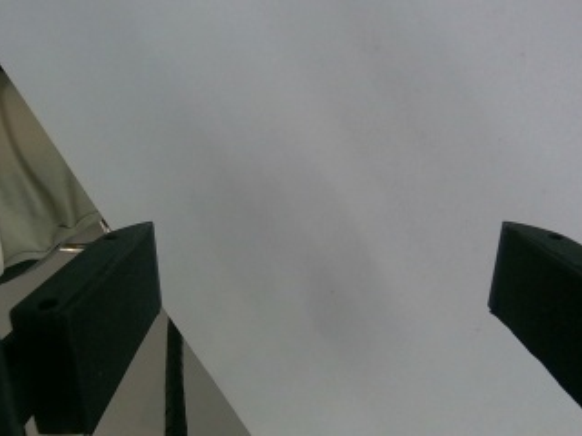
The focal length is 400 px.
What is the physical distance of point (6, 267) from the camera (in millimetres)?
374

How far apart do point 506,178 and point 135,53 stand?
0.609 feet

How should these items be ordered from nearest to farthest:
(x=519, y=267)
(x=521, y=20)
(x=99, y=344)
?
(x=99, y=344) < (x=519, y=267) < (x=521, y=20)

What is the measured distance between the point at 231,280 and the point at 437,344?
0.107 metres

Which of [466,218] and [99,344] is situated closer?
[99,344]

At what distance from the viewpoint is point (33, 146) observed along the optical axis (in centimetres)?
33.9

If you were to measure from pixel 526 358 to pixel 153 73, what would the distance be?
22.9 cm

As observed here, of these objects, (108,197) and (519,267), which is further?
(108,197)

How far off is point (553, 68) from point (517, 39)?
0.022m

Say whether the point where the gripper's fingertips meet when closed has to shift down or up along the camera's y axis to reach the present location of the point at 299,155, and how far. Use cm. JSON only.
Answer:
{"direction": "up", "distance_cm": 3.6}

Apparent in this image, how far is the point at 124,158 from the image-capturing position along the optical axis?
0.189 metres

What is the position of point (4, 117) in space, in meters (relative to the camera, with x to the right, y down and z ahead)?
(-0.249, -0.088, 0.338)

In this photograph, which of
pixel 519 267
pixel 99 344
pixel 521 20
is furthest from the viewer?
pixel 521 20

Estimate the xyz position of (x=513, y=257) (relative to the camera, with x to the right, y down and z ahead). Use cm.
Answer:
(5.1, 0.9, 9.1)

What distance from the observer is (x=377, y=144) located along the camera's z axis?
18.8 centimetres

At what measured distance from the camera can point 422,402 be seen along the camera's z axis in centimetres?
20.0

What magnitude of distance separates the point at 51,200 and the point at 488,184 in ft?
1.161

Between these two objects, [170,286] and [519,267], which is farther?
[170,286]

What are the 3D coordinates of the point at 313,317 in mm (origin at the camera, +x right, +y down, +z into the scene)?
(11, 49, 195)

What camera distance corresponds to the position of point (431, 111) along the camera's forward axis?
0.187 m

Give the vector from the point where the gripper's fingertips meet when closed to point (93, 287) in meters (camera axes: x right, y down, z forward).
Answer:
(-0.041, 0.006, -0.045)

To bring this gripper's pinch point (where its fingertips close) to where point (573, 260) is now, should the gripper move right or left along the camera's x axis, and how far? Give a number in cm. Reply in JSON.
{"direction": "right", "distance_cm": 4.7}

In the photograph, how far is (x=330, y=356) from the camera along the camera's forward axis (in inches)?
7.77

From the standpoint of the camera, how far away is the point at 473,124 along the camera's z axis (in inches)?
7.37

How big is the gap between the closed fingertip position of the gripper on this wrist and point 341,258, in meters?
0.083

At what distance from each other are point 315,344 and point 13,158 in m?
0.314

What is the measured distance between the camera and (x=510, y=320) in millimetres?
94
